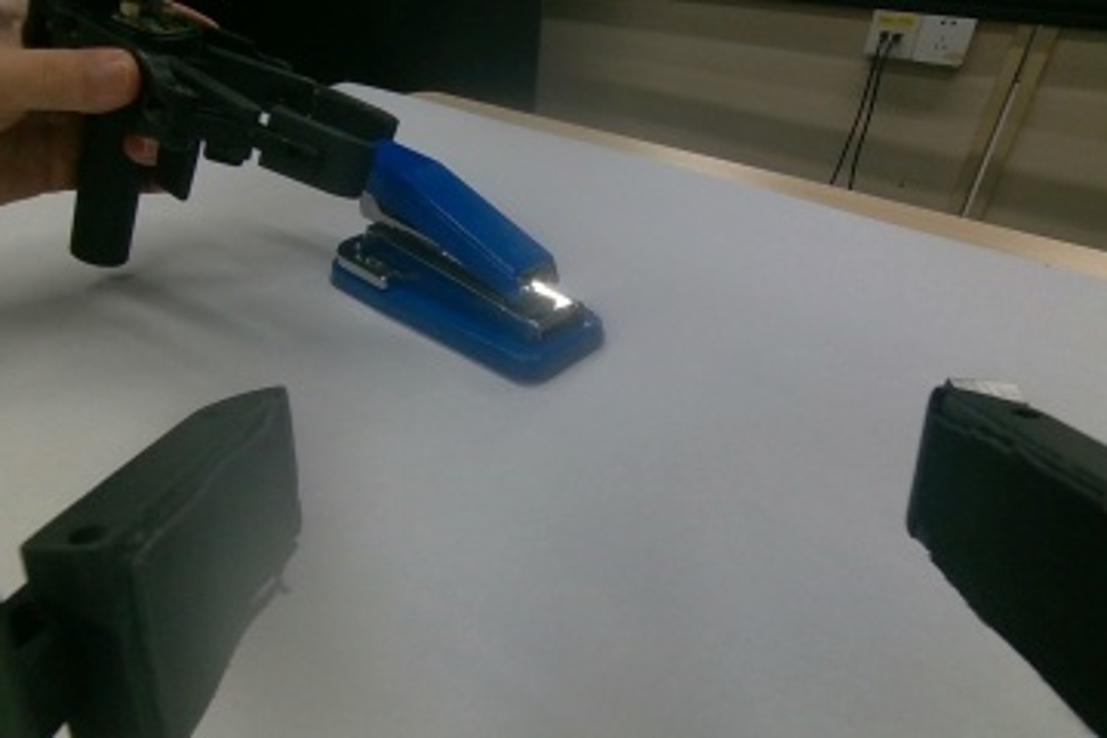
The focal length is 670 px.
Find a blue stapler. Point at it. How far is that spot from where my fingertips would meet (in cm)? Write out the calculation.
Where the fingertips would meet: at (593, 407), depth ≈ 11.2 cm
Blue stapler: at (444, 265), depth ≈ 28.1 cm
Ahead = object depth − fingertip depth = 28.1 − 11.2 = 16.9 cm
Right of the fingertips ≈ -4.9 cm
Down from the fingertips ≈ -4.9 cm
Straight-line distance = √(ahead² + right² + down²) = √(16.9² + (-4.9)² + (-4.9)²) = 18.3 cm
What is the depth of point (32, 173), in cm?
27.3
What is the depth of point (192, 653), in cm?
6.5
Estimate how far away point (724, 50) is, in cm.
142.2
